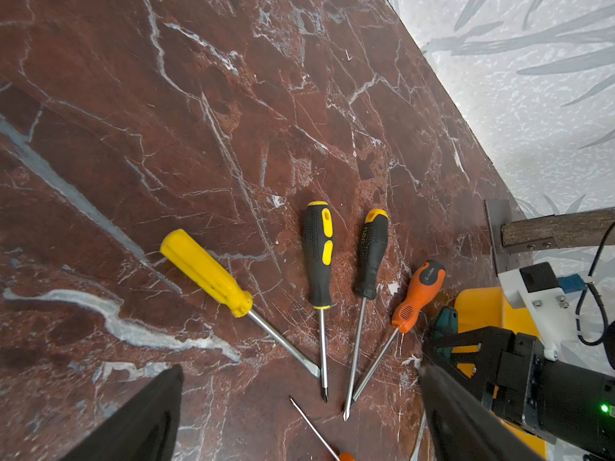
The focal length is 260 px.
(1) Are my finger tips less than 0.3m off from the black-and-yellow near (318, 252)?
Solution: Yes.
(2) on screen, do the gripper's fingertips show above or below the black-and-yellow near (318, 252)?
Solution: Below.
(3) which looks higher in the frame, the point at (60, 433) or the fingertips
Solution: The fingertips.
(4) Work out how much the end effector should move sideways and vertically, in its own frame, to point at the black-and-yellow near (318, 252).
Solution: Right: 0.015m, then down: 0.022m.
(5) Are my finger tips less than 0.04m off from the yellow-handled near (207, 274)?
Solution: No.
